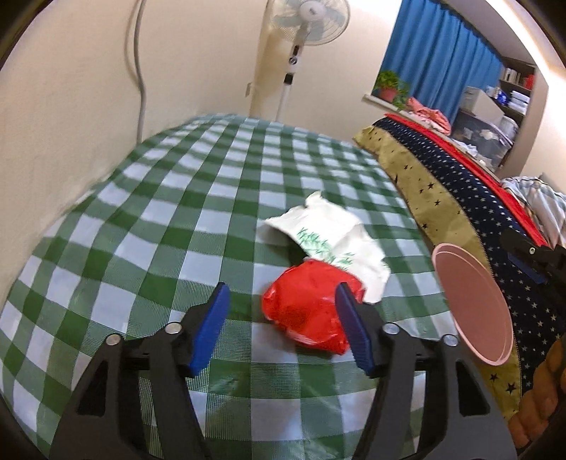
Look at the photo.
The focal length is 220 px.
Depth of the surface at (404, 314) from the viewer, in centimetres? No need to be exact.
It's about 18 cm away.
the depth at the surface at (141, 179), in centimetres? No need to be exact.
Approximately 22 cm.
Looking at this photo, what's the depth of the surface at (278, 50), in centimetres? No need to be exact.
It's roughly 106 cm from the lens.
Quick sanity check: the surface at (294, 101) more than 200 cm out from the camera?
no
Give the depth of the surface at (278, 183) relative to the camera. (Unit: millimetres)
It's roughly 298 mm from the lens.
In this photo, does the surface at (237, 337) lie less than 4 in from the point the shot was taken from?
no
